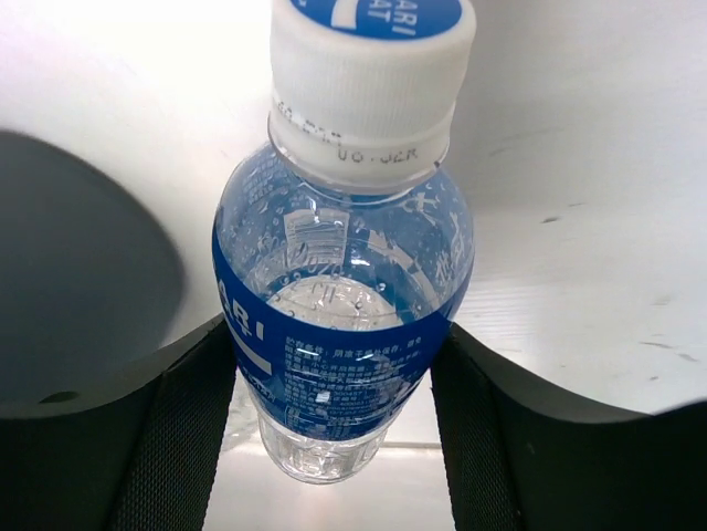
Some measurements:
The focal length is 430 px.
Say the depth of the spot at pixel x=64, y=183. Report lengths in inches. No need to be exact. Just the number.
8
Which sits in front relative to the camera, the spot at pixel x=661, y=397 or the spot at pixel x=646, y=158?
spot at pixel x=646, y=158
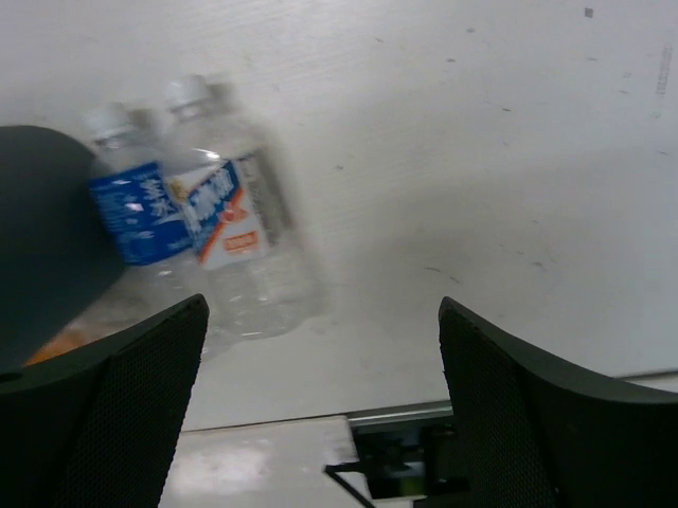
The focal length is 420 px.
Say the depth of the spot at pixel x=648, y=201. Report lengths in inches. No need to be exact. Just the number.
12
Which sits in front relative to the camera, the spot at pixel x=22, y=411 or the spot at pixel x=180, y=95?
spot at pixel x=22, y=411
